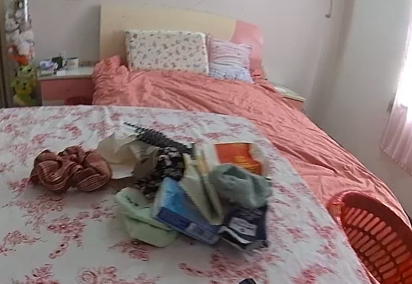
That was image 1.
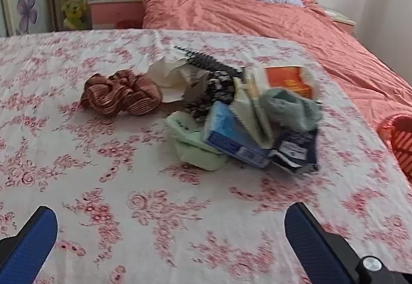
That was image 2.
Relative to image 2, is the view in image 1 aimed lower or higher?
Higher.
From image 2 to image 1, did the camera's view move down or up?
Up.
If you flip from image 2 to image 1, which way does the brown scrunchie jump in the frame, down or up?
Down.
